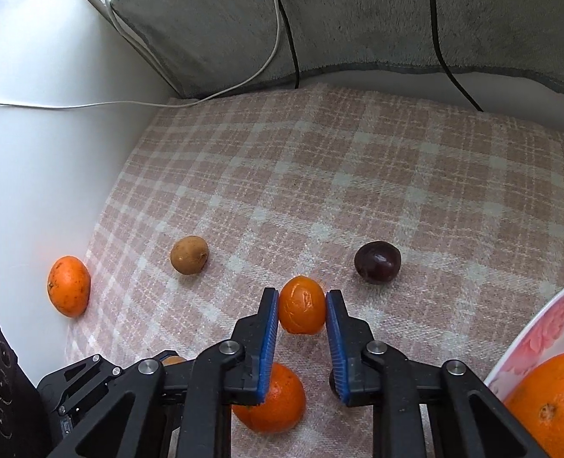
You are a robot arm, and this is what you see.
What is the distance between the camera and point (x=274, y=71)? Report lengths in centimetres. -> 23.8
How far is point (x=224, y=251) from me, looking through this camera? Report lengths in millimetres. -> 189
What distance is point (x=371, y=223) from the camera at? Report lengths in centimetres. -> 15.0
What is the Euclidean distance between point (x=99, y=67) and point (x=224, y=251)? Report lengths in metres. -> 0.313
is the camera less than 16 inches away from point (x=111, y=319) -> Yes
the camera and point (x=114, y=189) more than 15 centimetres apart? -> Yes
